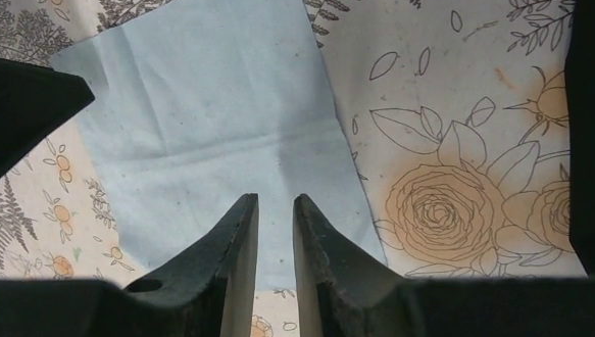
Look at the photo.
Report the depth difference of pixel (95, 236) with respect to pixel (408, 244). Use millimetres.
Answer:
79 mm
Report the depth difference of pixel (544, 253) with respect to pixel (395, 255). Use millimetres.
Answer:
-23 mm
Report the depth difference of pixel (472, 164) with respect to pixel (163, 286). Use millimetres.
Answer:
76 mm
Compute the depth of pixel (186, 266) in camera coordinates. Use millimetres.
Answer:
86 mm
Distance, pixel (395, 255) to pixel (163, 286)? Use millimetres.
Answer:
120 mm
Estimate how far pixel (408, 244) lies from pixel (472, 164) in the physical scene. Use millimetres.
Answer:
40 mm
